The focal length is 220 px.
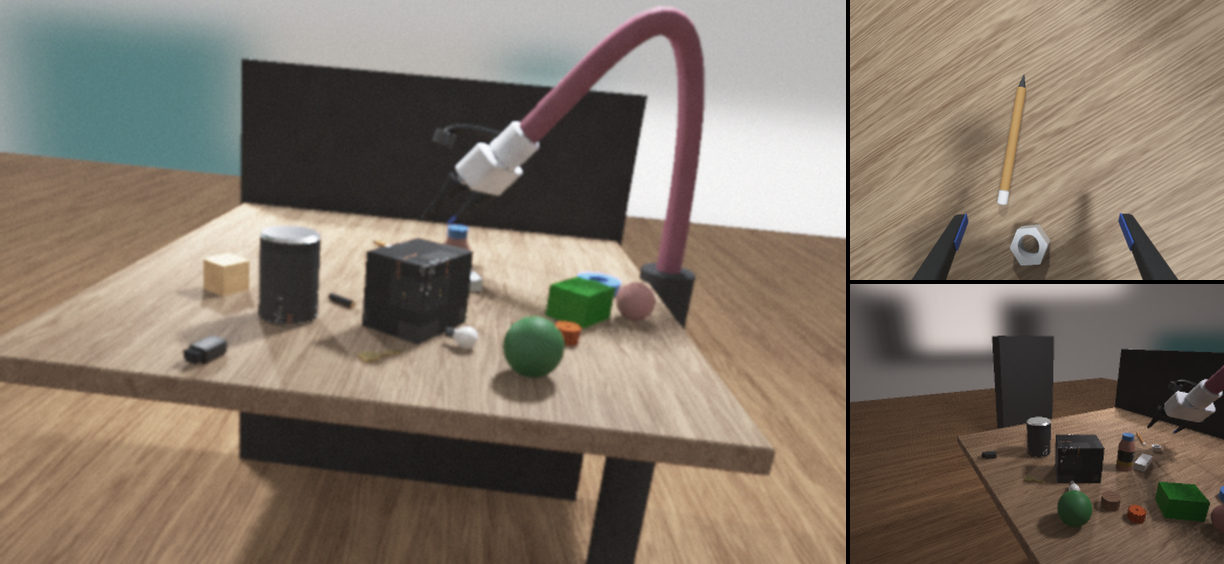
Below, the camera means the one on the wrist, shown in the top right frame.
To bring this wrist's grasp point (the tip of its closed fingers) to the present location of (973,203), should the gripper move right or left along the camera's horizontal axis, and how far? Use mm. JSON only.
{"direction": "left", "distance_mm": 60}

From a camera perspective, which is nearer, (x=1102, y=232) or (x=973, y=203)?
(x=1102, y=232)

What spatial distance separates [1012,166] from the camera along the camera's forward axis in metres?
0.19

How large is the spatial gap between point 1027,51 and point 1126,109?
107 mm

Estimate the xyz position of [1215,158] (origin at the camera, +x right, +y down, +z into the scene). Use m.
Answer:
(0.131, 0.014, 0.162)

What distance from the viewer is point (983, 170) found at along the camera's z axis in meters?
0.20

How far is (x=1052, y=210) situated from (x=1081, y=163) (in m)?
0.04

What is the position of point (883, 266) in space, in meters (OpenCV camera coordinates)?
(-0.141, 0.117, 0.203)

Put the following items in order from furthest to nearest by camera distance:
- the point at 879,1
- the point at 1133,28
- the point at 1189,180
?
the point at 879,1 > the point at 1133,28 > the point at 1189,180

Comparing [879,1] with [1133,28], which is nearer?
[1133,28]

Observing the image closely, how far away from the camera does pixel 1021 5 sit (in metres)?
0.23

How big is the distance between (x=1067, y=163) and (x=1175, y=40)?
13.8 centimetres

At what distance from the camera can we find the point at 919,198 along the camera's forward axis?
0.682 feet

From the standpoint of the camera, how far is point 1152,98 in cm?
17.9

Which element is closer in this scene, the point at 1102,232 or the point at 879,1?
the point at 1102,232

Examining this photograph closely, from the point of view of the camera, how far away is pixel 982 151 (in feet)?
0.67

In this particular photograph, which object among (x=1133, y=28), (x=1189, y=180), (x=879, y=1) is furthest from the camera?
(x=879, y=1)

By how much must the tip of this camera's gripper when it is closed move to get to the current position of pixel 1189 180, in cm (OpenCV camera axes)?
(10.9, -1.3, 3.9)

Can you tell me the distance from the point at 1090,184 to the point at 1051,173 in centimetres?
3.2

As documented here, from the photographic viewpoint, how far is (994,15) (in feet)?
0.75

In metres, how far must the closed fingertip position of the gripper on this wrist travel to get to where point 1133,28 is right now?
0.18

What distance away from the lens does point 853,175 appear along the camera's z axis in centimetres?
23.0

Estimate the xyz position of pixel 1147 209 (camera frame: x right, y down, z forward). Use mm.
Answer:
(82, 52, 165)

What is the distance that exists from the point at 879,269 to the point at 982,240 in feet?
0.35

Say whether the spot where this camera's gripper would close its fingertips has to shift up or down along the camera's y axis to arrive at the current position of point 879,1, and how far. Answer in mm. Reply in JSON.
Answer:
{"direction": "up", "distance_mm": 214}

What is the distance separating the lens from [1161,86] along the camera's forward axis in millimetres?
180
